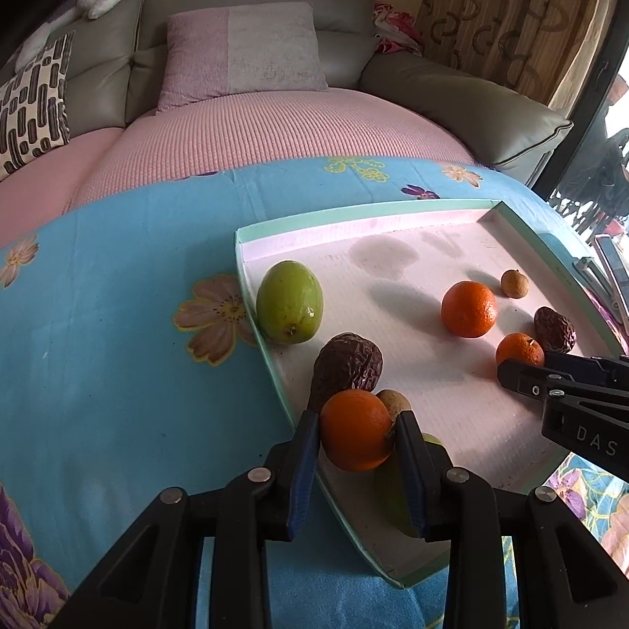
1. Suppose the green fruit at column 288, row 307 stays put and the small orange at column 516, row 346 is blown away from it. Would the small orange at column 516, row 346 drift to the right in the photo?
Yes.
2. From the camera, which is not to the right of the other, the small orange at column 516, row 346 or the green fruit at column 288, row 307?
The green fruit.
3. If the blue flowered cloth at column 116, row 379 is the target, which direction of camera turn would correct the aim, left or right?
Left.
